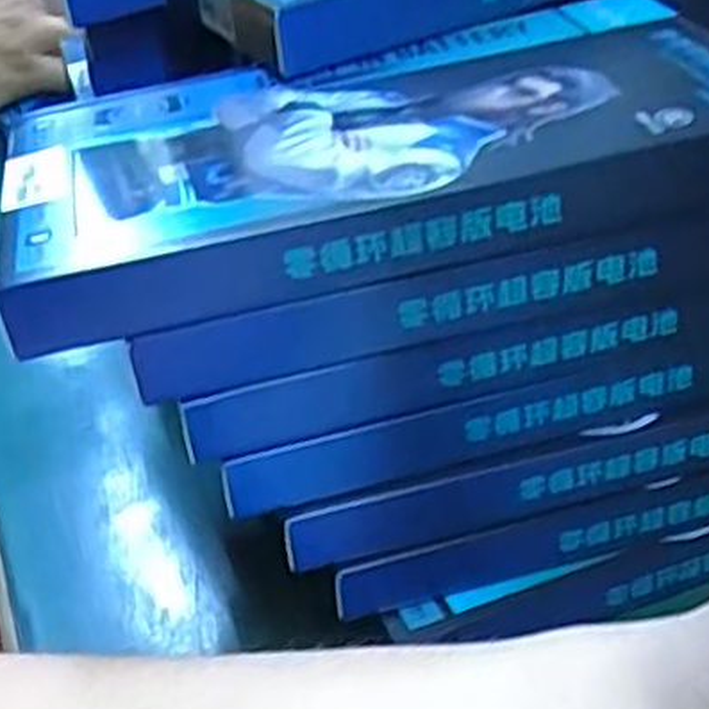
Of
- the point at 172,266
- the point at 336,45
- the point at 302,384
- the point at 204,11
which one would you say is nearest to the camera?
the point at 172,266

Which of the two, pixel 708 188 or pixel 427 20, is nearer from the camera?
pixel 708 188

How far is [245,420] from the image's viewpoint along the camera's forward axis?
222mm

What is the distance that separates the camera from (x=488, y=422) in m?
0.24

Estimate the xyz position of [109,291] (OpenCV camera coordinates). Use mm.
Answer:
(-47, -12, 200)

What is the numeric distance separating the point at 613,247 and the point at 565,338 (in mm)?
23

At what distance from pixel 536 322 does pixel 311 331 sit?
4.9cm

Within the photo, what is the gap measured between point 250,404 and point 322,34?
0.10 meters

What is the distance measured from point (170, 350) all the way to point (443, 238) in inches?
2.29

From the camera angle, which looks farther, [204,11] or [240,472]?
[204,11]

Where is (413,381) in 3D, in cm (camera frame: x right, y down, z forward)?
(1.3, 0.6, 22.9)

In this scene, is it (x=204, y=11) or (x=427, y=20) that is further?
(x=204, y=11)

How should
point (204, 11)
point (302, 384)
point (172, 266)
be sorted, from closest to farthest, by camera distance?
point (172, 266) → point (302, 384) → point (204, 11)

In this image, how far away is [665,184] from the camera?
0.22 metres

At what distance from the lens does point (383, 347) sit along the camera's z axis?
0.22 m

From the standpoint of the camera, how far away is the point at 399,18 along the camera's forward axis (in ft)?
0.90

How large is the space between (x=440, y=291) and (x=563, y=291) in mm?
27

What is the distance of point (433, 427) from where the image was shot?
0.776ft

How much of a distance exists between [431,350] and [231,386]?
4.3 centimetres

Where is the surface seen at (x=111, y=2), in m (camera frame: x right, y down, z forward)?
(-0.075, -0.107, 0.330)

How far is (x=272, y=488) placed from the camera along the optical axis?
232 millimetres

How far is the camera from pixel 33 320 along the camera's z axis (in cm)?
20.0

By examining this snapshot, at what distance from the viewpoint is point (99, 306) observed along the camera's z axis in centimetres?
20.2
